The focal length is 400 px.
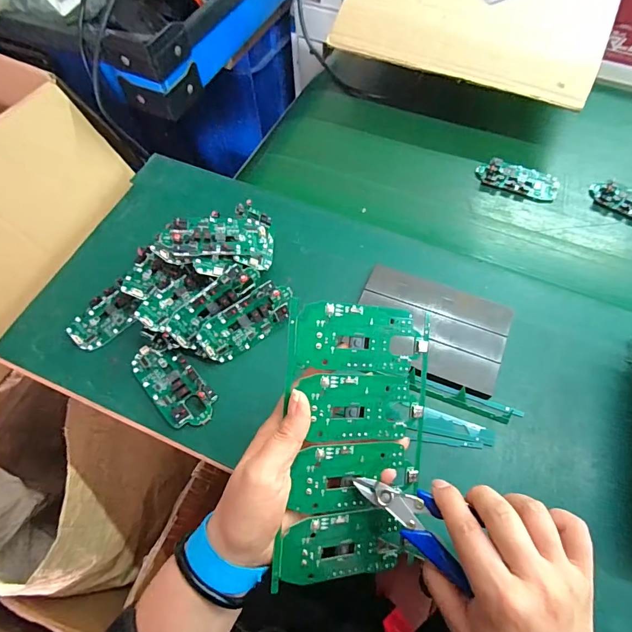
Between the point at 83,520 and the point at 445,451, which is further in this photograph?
the point at 83,520

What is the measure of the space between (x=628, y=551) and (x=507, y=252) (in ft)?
0.993

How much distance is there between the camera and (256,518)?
0.230 meters

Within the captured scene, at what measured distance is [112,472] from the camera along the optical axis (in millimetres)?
578

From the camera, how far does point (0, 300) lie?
0.470m

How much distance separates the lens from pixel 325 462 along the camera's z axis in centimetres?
26.7

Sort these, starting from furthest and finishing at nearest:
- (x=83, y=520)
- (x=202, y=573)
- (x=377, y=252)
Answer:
(x=83, y=520) → (x=377, y=252) → (x=202, y=573)

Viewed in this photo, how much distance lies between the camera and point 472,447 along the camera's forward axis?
343 mm

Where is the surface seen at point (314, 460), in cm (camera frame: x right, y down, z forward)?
(0.0, 9.8, 26.4)

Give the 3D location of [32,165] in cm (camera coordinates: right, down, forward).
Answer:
(-31.4, -16.5, 48.6)

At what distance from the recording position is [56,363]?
16.23 inches

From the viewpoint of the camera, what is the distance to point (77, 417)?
532 millimetres

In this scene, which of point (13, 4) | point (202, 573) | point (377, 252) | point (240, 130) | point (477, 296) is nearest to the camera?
point (202, 573)

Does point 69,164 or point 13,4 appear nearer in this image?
point 69,164

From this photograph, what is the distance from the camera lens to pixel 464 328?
0.391m

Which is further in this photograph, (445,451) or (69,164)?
(69,164)

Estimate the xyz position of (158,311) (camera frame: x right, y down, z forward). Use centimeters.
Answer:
(-14.7, -0.3, 39.3)

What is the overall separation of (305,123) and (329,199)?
0.177 m

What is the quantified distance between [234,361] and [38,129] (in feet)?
1.165

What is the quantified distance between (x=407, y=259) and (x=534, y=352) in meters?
0.161

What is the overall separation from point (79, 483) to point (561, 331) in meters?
0.586

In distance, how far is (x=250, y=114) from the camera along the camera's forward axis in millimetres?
820
